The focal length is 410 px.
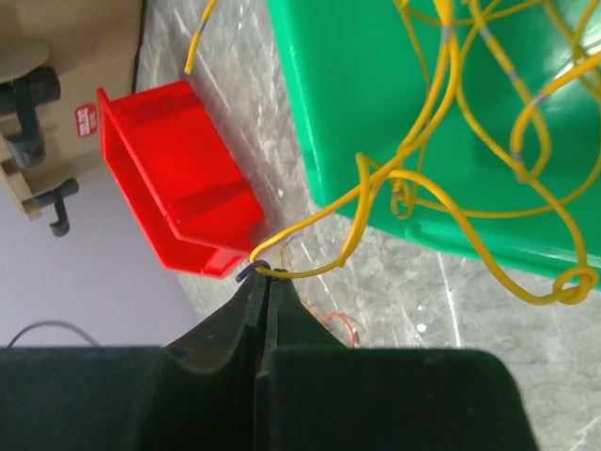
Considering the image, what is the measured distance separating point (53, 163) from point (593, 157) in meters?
0.564

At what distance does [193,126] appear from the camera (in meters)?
0.351

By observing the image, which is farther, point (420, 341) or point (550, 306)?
point (420, 341)

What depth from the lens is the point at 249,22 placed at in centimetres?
25.8

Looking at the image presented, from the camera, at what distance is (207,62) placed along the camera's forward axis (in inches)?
12.76

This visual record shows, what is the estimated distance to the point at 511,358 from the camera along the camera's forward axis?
0.207 m

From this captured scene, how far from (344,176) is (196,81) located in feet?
0.875

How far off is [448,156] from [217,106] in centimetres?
23.1

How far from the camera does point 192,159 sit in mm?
340

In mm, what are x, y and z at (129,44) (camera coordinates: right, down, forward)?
(-170, -179, 394)

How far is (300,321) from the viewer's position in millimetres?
92

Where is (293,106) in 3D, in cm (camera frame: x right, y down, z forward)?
(-0.2, -3.7, 12.7)

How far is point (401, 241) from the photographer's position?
23.5 centimetres

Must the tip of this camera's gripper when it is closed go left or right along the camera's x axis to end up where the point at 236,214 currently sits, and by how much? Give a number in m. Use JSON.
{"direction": "left", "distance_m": 0.043}

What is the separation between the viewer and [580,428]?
193 millimetres

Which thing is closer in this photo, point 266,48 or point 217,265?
point 266,48

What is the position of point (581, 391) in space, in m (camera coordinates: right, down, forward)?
(0.124, 0.073, 0.183)

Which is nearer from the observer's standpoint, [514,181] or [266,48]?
[514,181]

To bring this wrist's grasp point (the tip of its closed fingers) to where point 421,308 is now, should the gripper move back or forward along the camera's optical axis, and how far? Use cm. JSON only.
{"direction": "forward", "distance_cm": 9.7}

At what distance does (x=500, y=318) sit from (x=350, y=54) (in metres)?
0.149

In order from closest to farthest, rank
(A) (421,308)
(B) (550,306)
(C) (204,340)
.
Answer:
(C) (204,340)
(B) (550,306)
(A) (421,308)

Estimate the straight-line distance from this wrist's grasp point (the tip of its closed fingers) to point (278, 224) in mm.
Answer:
198

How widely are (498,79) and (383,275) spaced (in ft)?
0.461

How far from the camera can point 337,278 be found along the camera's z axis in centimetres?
30.7

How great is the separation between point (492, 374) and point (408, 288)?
0.727 ft

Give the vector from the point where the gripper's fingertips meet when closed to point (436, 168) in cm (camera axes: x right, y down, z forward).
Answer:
(6.5, -4.0, 1.4)

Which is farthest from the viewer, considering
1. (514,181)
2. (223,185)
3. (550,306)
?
(223,185)
